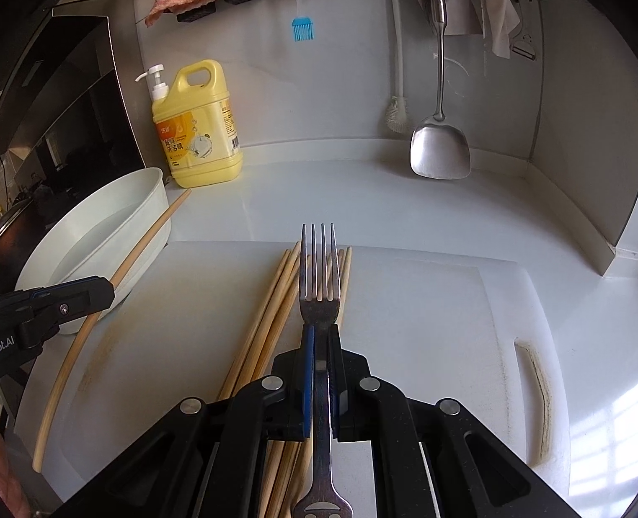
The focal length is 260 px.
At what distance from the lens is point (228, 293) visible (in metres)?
0.20

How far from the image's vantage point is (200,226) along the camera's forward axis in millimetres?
307

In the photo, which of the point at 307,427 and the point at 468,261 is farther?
the point at 468,261

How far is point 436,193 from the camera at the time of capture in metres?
0.32

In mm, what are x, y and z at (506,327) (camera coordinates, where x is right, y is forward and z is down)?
(141, 152, 49)

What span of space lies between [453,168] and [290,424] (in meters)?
0.38

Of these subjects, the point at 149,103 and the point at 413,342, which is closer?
the point at 413,342

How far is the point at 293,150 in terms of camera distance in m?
0.43

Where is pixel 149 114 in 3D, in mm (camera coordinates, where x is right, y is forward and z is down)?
(-342, 382, -302)

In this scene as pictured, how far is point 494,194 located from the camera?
314 millimetres

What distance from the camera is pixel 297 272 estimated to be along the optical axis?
206mm

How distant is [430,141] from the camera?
31.5cm

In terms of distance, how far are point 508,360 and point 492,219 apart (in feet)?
0.65

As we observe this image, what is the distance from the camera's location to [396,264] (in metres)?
0.21

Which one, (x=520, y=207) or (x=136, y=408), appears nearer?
(x=136, y=408)

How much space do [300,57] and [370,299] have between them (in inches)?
15.34

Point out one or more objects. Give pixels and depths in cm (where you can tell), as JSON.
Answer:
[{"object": "fork", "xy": [319, 282]}, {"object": "cutting board", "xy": [422, 315], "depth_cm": 17.1}]

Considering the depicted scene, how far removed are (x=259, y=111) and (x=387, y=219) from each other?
0.31 meters
